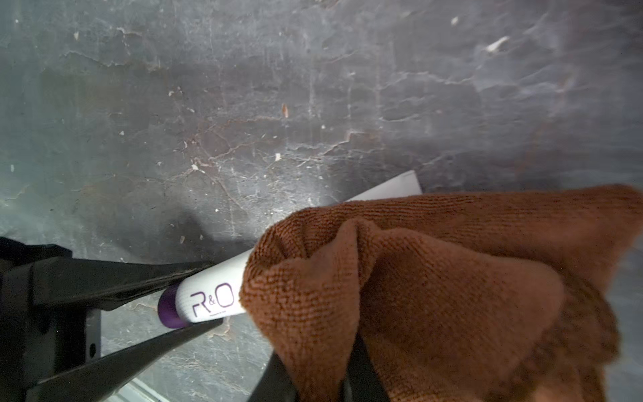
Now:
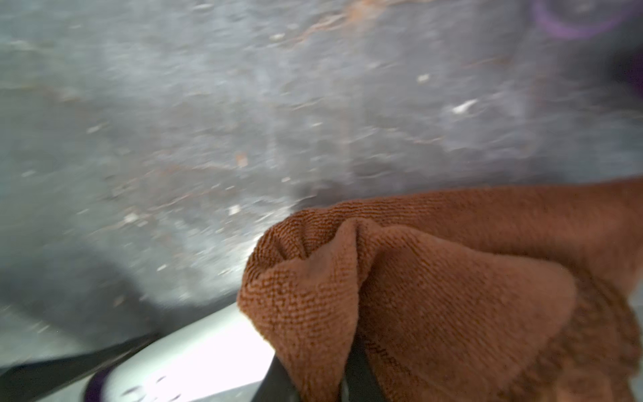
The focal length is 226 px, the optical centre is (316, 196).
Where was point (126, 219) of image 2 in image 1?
[192, 168]
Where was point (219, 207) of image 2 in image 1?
[266, 154]
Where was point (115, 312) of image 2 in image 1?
[180, 248]
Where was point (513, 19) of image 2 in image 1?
out of view
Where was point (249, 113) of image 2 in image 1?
[294, 69]
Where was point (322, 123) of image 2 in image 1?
[357, 72]
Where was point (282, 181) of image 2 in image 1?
[320, 128]
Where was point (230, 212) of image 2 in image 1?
[275, 159]
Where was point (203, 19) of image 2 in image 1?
out of view
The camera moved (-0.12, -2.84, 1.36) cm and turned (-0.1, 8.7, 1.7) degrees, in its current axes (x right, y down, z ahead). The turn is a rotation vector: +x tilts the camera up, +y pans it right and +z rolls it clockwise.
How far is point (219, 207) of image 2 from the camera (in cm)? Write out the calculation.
Same point in image 1: (266, 154)
Lens distortion: small
With the camera's turn undone = (266, 154) rotated by (0.1, -8.7, -1.7) degrees = (227, 154)
Parallax in y = 154 − 207 = -53 px
Pixels from centre = 154 − 196 = -42 px
Depth = (focal length × move down − pixels from centre × move ahead) / parallax = (226 × (-2.84) − (-42) × 1.36) / (-53) = (-641.84 − (-57.12)) / (-53) = -584.72 / (-53) = 11.0 cm
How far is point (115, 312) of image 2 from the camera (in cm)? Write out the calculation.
Same point in image 1: (180, 248)
Lens distortion: small, but non-square pixels can throw off triangulation
Depth by eye ≈ 14.5 cm
